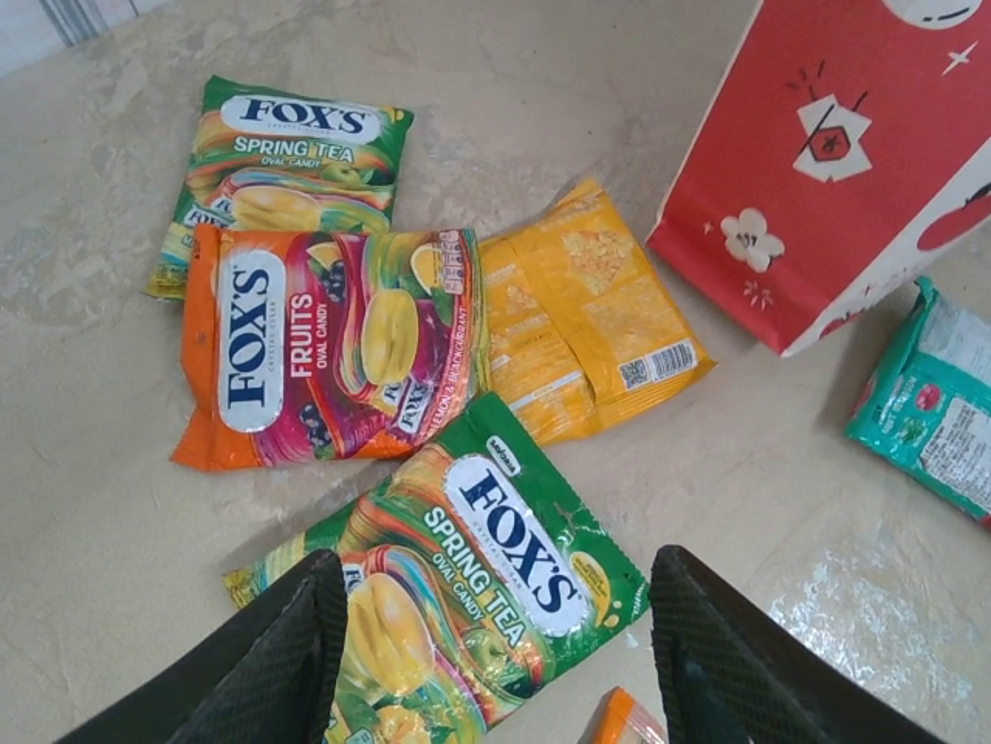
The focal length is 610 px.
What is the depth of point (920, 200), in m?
0.259
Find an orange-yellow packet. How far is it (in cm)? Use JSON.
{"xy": [593, 344], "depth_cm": 34.8}
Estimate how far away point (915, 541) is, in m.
0.349
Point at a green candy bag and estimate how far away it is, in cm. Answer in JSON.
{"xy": [281, 161], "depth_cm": 36.3}
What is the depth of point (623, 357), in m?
0.348
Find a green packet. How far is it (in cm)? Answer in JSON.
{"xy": [486, 582], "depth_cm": 28.5}
